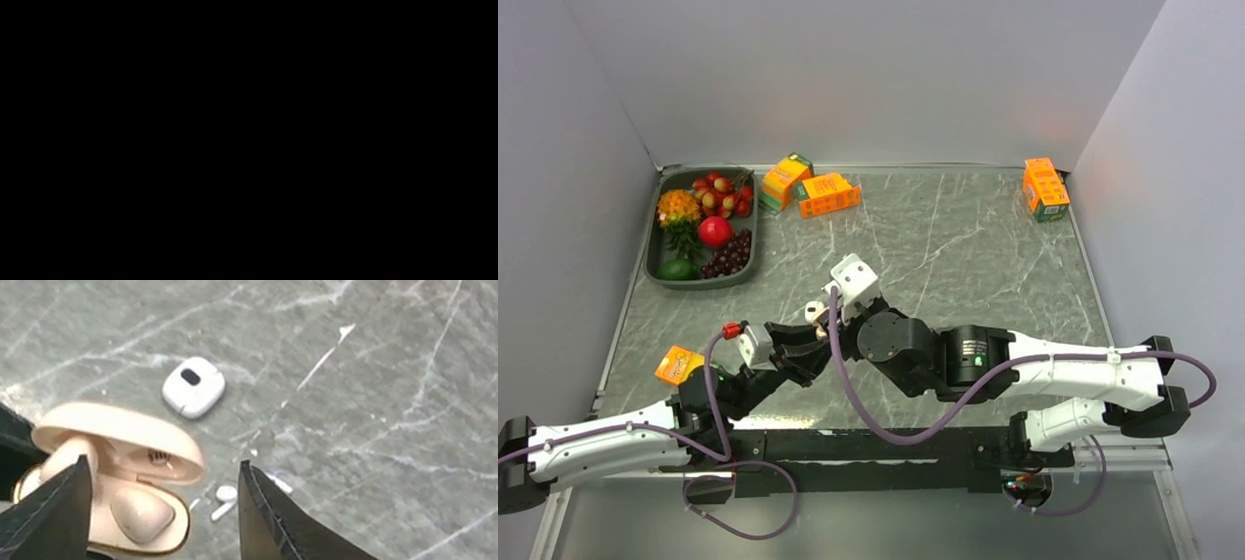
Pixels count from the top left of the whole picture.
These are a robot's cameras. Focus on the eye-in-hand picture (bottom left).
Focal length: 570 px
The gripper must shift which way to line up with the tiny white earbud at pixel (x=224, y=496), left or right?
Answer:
Right
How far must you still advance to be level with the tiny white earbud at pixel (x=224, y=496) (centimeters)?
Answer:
16.5 cm
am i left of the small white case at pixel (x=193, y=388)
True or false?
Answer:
True
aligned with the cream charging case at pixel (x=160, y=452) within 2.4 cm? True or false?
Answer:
True
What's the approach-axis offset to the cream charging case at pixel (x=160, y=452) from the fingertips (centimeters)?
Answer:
1.6 cm
